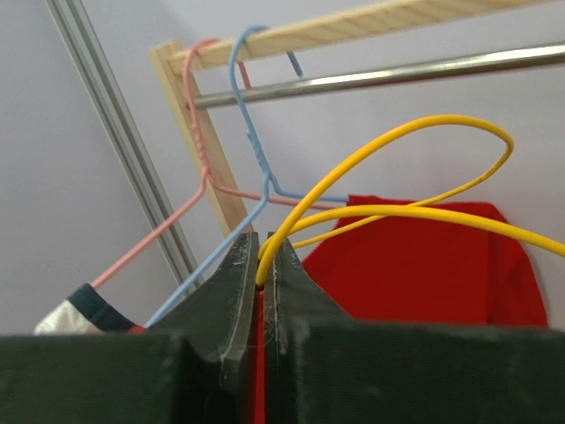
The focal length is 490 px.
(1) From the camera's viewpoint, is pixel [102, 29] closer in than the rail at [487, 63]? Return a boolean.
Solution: false
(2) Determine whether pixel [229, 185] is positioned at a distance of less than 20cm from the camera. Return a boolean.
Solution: false
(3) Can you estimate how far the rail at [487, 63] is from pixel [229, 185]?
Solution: 220mm
